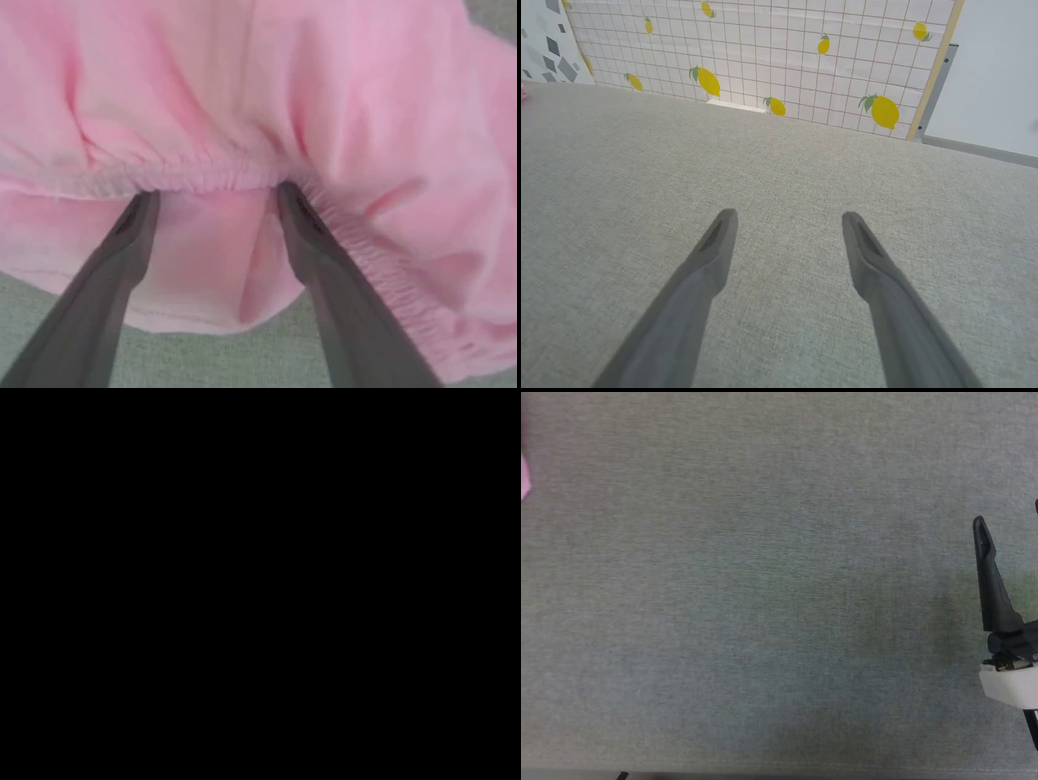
### How far from the camera would you say the spot at pixel <18, 314> is? In m, please. Number only.
0.135

### I want to know how far the spot at pixel <164, 346> is from the camera. In m, please. Number only.
0.137

### What's the depth to the spot at pixel <297, 348>? In m, please. Number only.
0.134

### What distance is the spot at pixel <8, 311> from the camera at? In m, please. Number only.
0.135

